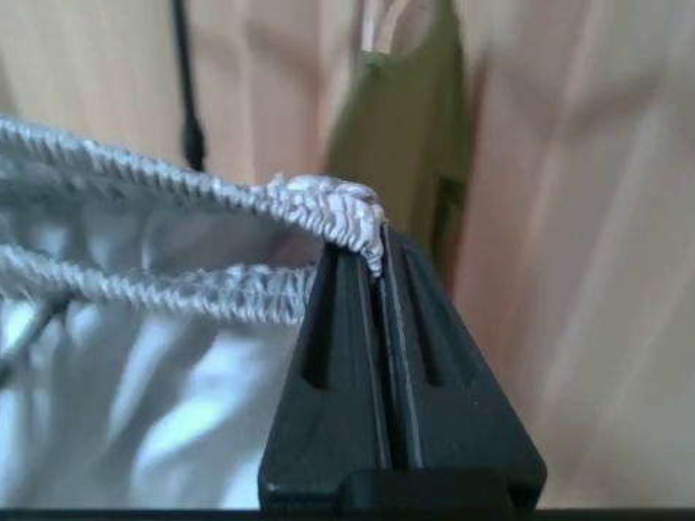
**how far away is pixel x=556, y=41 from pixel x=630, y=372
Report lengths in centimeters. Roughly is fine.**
49 cm

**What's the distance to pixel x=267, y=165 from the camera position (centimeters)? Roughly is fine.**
78 cm

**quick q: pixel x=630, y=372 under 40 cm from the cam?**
No

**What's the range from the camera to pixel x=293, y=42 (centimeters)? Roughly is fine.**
64 cm

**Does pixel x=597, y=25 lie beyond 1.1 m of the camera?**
No

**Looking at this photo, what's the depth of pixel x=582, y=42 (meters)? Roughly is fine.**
0.52 m

